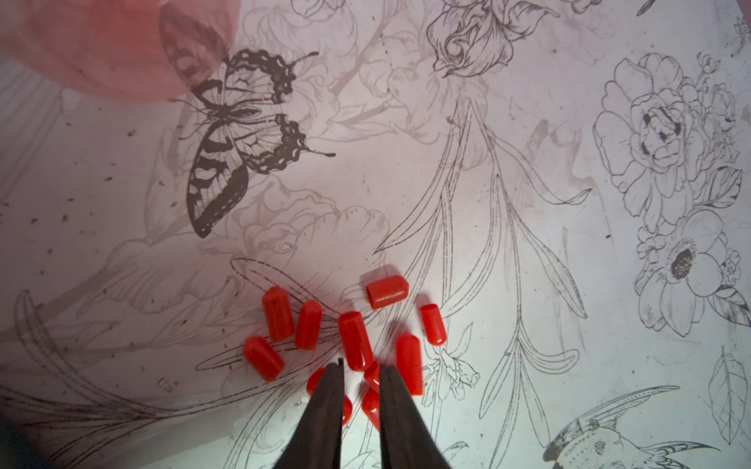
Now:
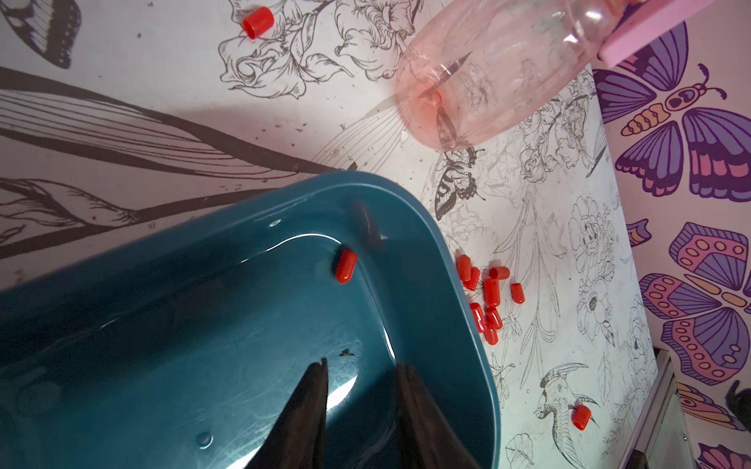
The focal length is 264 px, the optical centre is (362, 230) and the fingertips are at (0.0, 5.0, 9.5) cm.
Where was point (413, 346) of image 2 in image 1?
out of view
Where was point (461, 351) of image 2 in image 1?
out of view
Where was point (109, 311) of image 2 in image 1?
out of view
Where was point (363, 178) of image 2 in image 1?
out of view
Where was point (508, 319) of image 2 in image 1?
[436, 365]
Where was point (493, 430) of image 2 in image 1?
out of view
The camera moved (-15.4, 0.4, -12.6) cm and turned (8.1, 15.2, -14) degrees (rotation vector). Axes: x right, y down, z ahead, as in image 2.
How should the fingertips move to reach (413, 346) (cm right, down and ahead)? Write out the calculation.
Match in image 1: out of view, so can't triangulate
Depth ≈ 16.9 cm
Right of the camera ≈ 3.3 cm
Down from the camera ≈ 7.0 cm
From the fingertips = (right, down, depth) − fingertips = (3.3, 7.0, 16.9) − (0.0, 5.0, 9.5) = (3.3, 2.0, 7.4) cm
Would closing now pinch that exact spot? no
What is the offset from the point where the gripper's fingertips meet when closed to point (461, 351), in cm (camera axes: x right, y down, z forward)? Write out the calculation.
Match in image 1: out of view, so can't triangulate
Depth ≈ 13.6 cm
Right of the camera ≈ 5.2 cm
Down from the camera ≈ 5.9 cm
From the fingertips = (right, down, depth) − fingertips = (5.2, 5.9, 13.6) − (0.0, 5.0, 9.5) = (5.2, 0.9, 4.1) cm
Would closing now pinch that exact spot? no
